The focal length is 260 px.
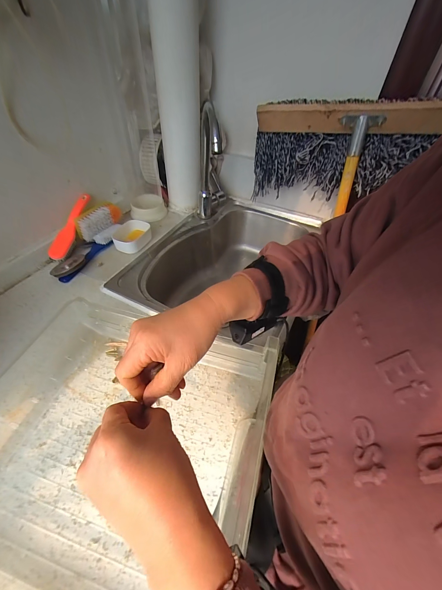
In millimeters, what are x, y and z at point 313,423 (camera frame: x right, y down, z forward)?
(82, 114, 229)

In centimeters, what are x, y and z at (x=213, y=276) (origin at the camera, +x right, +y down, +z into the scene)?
(-2.5, -6.4, 87.7)

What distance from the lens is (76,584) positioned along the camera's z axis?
0.29 metres

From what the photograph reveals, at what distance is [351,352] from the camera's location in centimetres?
20.3

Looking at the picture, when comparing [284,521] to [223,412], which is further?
[223,412]

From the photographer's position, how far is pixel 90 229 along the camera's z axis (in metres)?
0.66

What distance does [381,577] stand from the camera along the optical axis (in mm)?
146

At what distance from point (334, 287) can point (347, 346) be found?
0.476 ft

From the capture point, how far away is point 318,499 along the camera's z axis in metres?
0.19

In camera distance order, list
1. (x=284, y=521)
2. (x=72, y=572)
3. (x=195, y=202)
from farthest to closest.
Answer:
(x=195, y=202)
(x=72, y=572)
(x=284, y=521)

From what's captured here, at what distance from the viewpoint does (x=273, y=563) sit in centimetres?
27.6

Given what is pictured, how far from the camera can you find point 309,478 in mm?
209

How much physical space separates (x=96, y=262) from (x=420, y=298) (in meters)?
0.66

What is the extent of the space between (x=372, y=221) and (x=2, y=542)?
0.55 metres

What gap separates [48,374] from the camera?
0.45m

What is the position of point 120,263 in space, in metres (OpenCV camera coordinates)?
(-0.254, -0.079, 0.653)

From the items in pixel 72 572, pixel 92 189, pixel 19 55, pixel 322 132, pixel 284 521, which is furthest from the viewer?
pixel 92 189

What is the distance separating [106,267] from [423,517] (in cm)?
66.2

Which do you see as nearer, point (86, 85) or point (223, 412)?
point (223, 412)

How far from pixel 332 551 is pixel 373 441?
7.8 centimetres

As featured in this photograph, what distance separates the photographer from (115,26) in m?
0.51

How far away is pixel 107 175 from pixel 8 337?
0.49 meters

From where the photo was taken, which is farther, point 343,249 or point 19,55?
point 19,55
